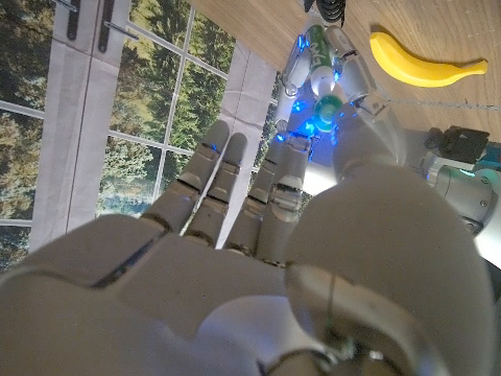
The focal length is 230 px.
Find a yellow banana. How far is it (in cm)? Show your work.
Pixel: (427, 69)
Edges: (371, 48), (464, 77)
Size in the image = √((464 - 371)² + (77 - 48)²) = 97 px
True size ≈ 15.1 cm
Depth = focal length × true size / size in the image = 230 × 15.1 / 97 = 35.8 cm
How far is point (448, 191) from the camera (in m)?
0.21
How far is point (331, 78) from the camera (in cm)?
16.6
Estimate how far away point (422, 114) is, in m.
0.59
